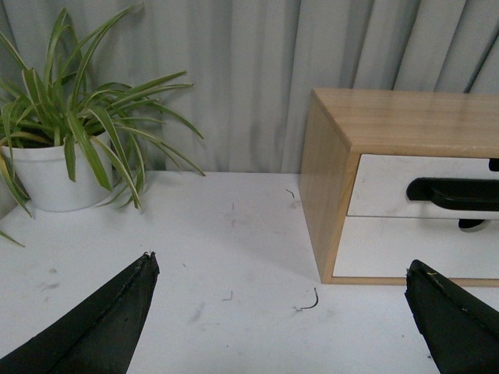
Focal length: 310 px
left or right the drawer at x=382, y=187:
right
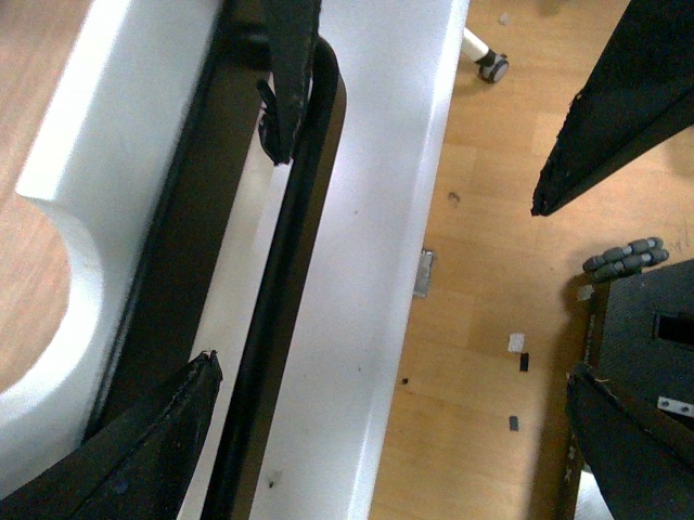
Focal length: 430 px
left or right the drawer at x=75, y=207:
left
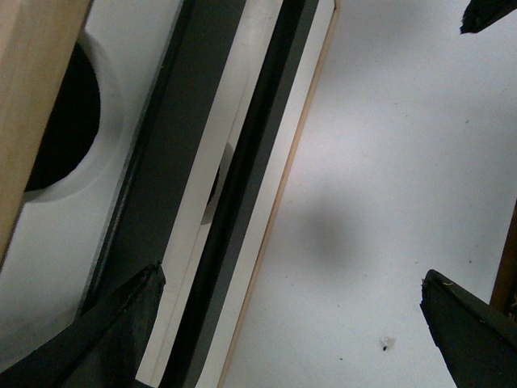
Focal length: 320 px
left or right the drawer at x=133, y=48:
left
